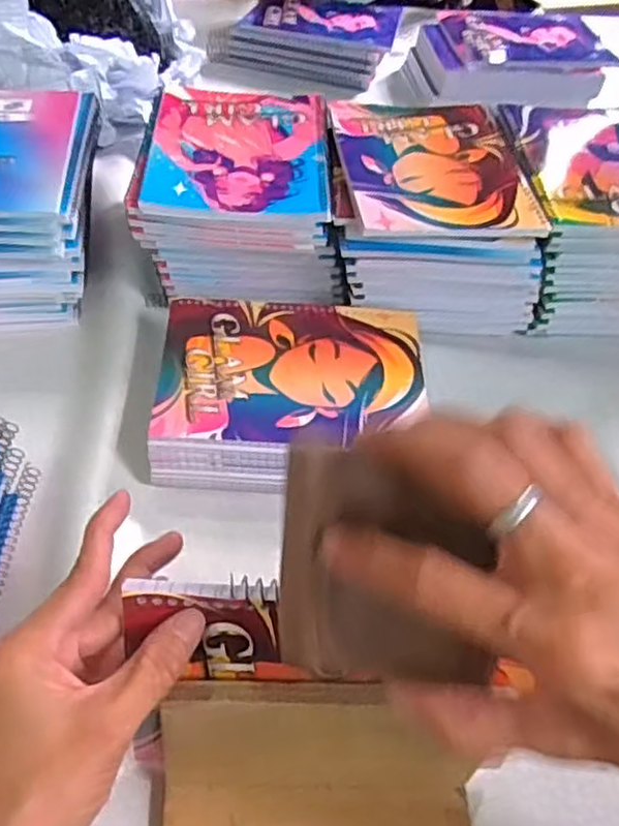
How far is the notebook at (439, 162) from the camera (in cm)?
62.9
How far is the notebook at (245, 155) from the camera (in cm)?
62.8
